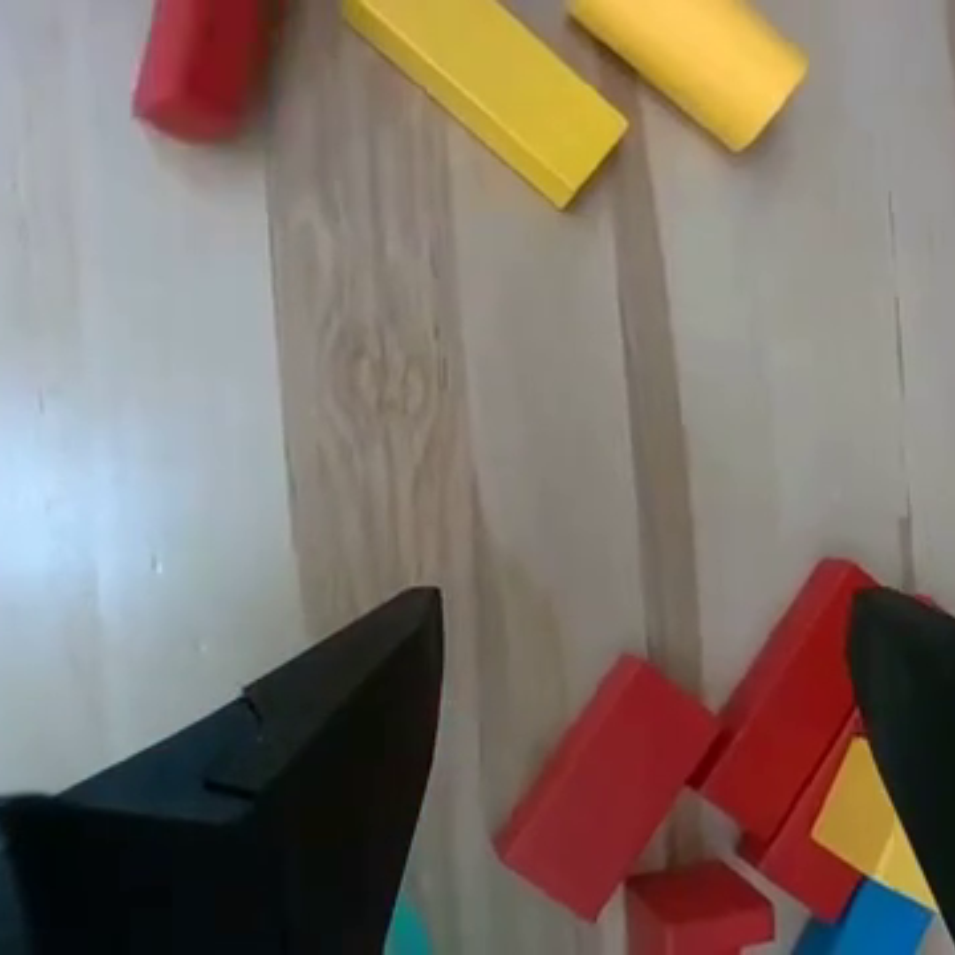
<question>Tell me how to nudge the arm so it's aiming right at the red block @ (x=587, y=818).</question>
<answer>Shift it 0.4 cm to the left and 9.3 cm down.</answer>
<question>You're looking through the wrist camera. How would you move to aim straight at the yellow cylinder?</question>
<answer>2.5 cm to the right and 8.5 cm up.</answer>
<question>lateral delta fingertips to the yellow block @ (x=457, y=41)</question>
<answer>Close to 3.6 cm to the left.</answer>
<question>What distance along the pointing axis separates the jaws from the yellow cylinder?</question>
<answer>It's 14.3 cm.</answer>
<question>Vertical offset of the yellow block @ (x=457, y=41) w.r.t. gripper axis, gripper frame.</question>
<answer>Estimate: 8.6 cm up.</answer>
